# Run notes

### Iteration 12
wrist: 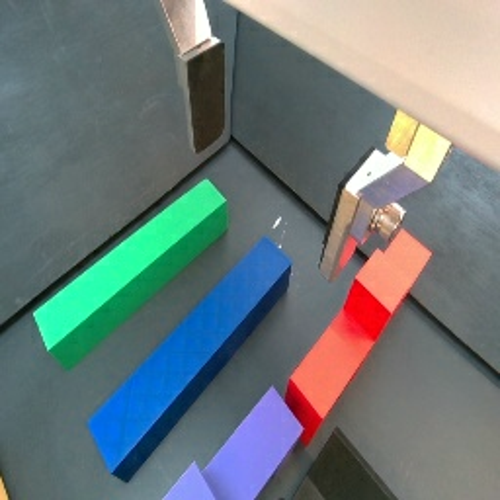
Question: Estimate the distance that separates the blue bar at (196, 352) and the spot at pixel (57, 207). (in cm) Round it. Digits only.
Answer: 19

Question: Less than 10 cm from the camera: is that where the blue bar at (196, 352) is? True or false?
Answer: False

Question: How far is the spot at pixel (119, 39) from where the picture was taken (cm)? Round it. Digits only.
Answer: 35

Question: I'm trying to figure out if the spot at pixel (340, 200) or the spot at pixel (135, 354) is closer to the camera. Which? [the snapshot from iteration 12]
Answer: spot at pixel (340, 200)


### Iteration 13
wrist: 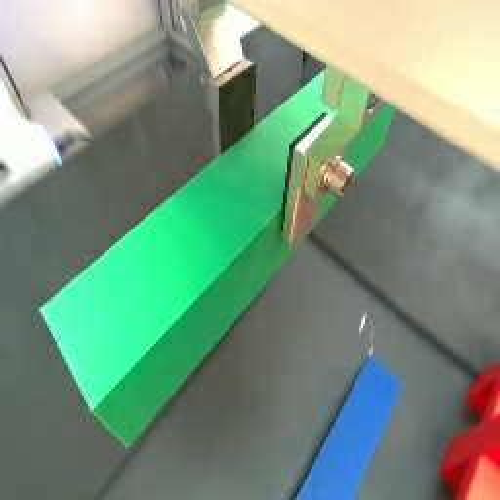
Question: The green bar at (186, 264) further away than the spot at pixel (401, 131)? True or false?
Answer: False

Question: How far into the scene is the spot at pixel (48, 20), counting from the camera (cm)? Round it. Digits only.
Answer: 65

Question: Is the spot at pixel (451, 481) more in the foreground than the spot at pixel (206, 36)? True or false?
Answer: False

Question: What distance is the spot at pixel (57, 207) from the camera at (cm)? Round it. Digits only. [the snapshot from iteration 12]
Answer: 32

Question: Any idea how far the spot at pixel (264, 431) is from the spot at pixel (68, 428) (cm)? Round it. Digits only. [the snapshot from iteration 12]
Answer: 18

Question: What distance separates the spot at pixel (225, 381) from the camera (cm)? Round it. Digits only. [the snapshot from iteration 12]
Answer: 28

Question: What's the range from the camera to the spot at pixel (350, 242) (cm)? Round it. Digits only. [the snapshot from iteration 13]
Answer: 40

